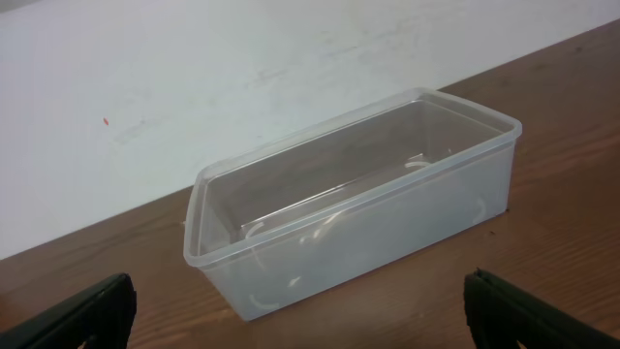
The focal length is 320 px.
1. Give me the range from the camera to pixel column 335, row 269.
Roughly 29.8 centimeters
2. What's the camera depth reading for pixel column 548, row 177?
Roughly 35.4 centimeters
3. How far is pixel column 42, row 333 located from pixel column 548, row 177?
Roughly 43.7 centimeters
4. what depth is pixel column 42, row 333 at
Roughly 6.1 centimeters
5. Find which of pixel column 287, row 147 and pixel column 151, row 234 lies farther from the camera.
Pixel column 151, row 234
